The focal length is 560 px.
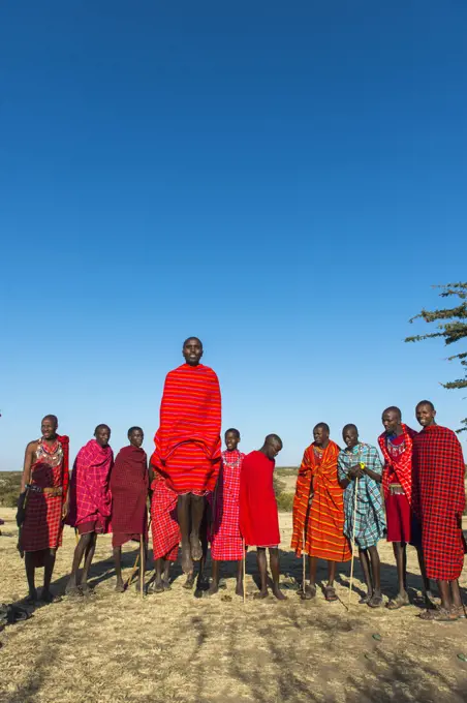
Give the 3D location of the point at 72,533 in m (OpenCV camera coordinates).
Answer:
(-4.92, 5.59, 17.16)

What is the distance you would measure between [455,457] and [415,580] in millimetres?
3762

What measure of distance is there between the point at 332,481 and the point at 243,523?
1.48 meters

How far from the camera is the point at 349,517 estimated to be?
821 centimetres

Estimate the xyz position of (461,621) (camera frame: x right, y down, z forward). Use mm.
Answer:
(2777, 3293, 6824)

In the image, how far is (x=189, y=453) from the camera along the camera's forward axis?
6.89 metres

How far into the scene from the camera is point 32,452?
7.92 m

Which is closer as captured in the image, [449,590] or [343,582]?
[449,590]

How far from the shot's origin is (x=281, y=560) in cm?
1198

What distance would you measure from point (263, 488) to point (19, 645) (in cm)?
373

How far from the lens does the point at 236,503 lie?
892 cm

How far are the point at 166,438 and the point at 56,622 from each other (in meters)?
2.61

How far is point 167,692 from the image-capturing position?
4703 mm

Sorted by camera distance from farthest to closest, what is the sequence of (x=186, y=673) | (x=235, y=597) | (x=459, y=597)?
(x=235, y=597)
(x=459, y=597)
(x=186, y=673)

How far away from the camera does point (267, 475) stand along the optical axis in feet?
27.1

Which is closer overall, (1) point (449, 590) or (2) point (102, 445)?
(1) point (449, 590)

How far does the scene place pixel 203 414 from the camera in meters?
7.09

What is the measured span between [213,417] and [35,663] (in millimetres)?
3244

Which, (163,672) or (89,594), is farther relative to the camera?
(89,594)

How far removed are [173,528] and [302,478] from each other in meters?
2.24

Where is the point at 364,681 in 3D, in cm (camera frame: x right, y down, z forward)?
(117, 295, 500)

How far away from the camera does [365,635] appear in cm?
635

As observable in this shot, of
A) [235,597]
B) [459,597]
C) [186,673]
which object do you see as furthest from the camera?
[235,597]
